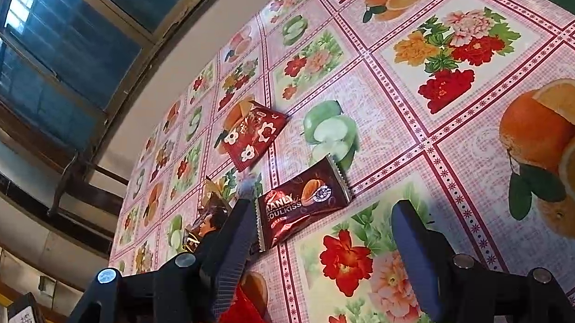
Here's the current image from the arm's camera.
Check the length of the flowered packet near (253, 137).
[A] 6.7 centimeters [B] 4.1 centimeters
A
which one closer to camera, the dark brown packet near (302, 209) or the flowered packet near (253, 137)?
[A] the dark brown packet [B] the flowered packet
A
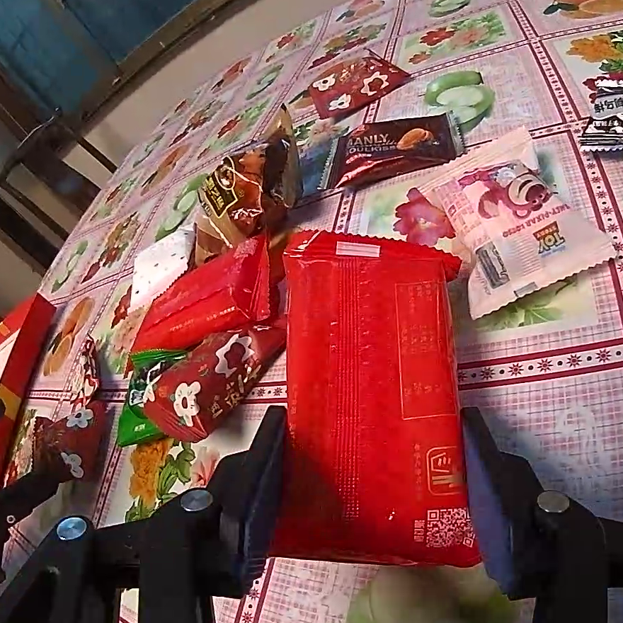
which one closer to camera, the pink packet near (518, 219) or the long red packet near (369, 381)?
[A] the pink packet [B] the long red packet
B
